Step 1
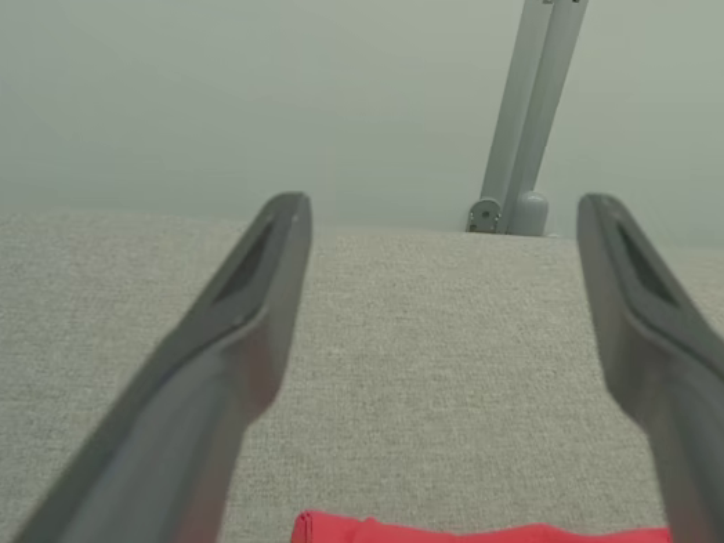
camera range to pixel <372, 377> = 316 mm
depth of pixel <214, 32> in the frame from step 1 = 626 mm
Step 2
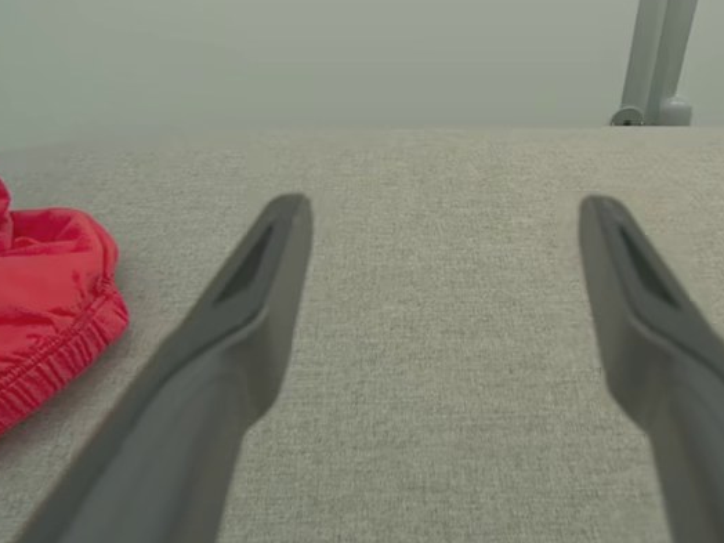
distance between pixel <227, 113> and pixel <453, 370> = 556 mm
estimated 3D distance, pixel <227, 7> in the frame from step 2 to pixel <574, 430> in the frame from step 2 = 578 mm
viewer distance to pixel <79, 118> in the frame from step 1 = 668 mm
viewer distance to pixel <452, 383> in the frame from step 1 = 318 mm
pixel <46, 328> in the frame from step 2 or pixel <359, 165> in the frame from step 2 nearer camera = Pixel <46, 328> in the frame from step 2
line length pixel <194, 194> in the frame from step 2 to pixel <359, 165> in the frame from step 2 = 94 mm
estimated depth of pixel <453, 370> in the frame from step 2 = 267 mm
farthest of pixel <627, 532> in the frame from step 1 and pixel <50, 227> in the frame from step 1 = Pixel <50, 227> in the frame from step 1
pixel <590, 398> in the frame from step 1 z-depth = 319 mm
